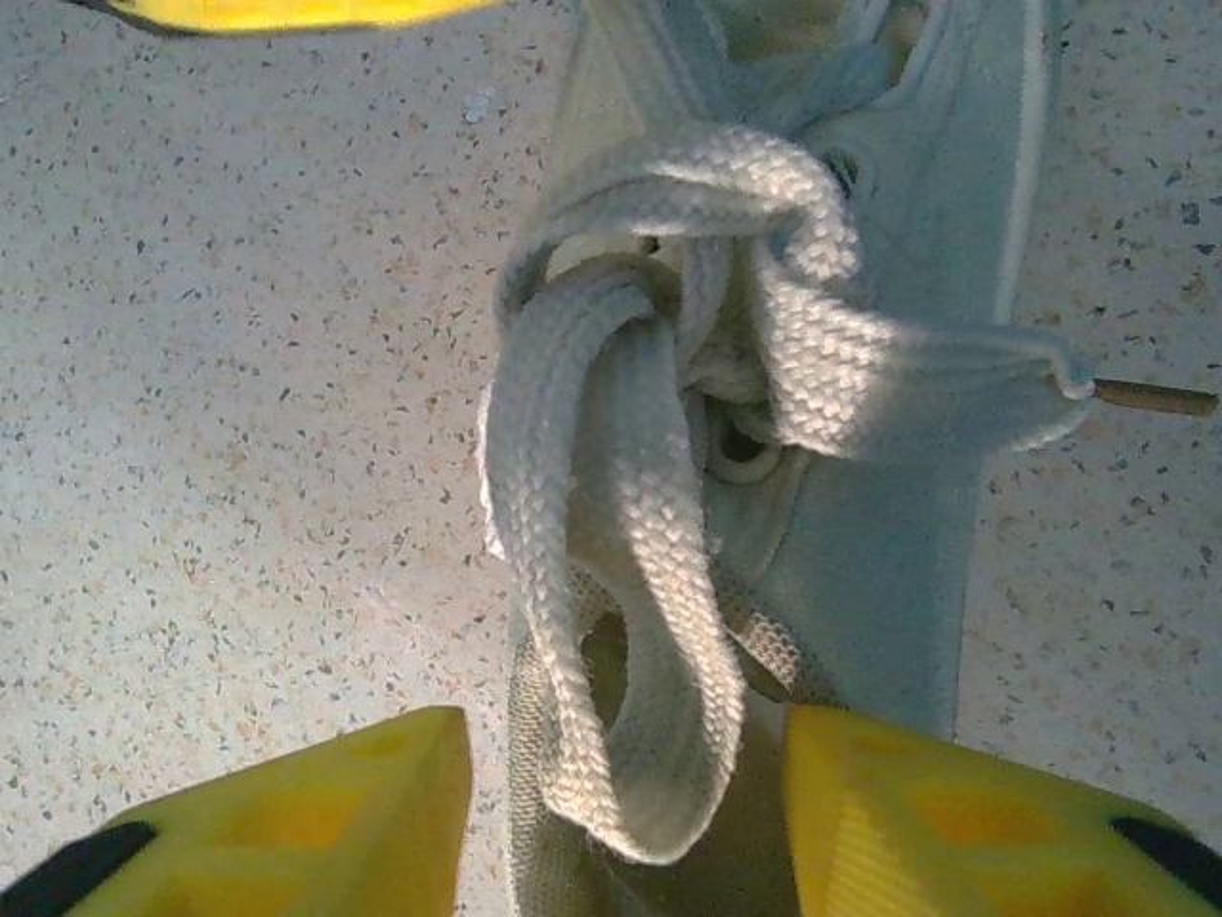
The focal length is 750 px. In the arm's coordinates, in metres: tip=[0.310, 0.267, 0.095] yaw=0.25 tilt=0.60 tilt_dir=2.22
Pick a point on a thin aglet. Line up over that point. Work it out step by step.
Thin aglet: at (1138, 396)
Spot straight below the gripper: (624, 744)
Offset right in the picture ≈ 0.089 m
Offset up in the picture ≈ 0.052 m
Picture right, in the arm's axes = (cos(yaw), sin(yaw)) = (cos(0.25), sin(0.25)) = (0.969, 0.247)
Picture up, in the arm's axes = (-sin(yaw), cos(yaw)) = (-0.247, 0.969)
Move = offset right · picture right + offset up · picture up = 0.089 · (0.969, 0.247) + 0.052 · (-0.247, 0.969) = (0.073, 0.072) m
New position = tip + move = (0.310, 0.267) + (0.073, 0.072) = (0.383, 0.339) m
Length of the move = √(0.073² + 0.072²) = 0.103 m
Lined up before moving (within 0.02 m)? 0.103 ≥ 0.02, so no
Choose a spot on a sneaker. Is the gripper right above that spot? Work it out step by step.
Sneaker: at (757, 386)
Spot straight below the gripper: (624, 744)
Offset right in the picture ≈ 0.018 m
Offset up in the picture ≈ 0.043 m
Picture right, in the arm's axes = (cos(yaw), sin(yaw)) = (cos(0.25), sin(0.25)) = (0.969, 0.247)
Picture up, in the arm's axes = (-sin(yaw), cos(yaw)) = (-0.247, 0.969)
Move = offset right · picture right + offset up · picture up = 0.018 · (0.969, 0.247) + 0.043 · (-0.247, 0.969) = (0.007, 0.046) m
New position = tip + move = (0.310, 0.267) + (0.007, 0.046) = (0.317, 0.313) m
Length of the move = √(0.007² + 0.046²) = 0.047 m
Lined up (within 0.02 m)? 0.047 ≥ 0.02, so no
